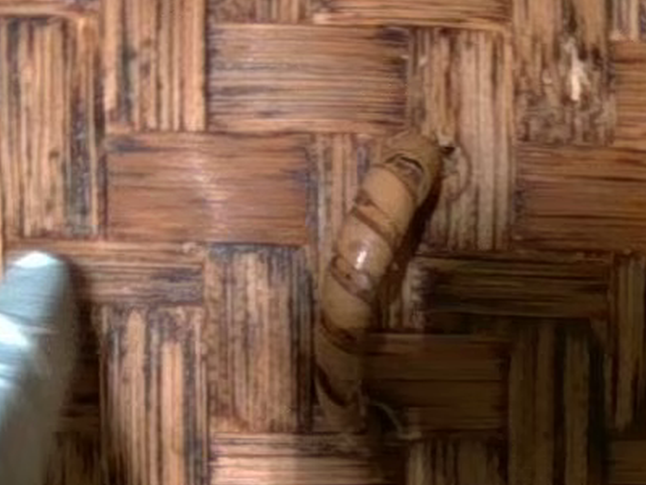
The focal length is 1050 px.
pixel (255,346) distance from lens: 13.9 cm
distance from camera to pixel (113,238): 14.0 cm
distance pixel (76,443) to pixel (307,425): 3.1 cm
viewer distance to pixel (278,18): 14.1 cm
sensor-to-pixel (360,144) distance: 14.1 cm
Euclidean pixel (360,144)–pixel (113,238): 3.5 cm
pixel (307,425) range from camera: 13.9 cm
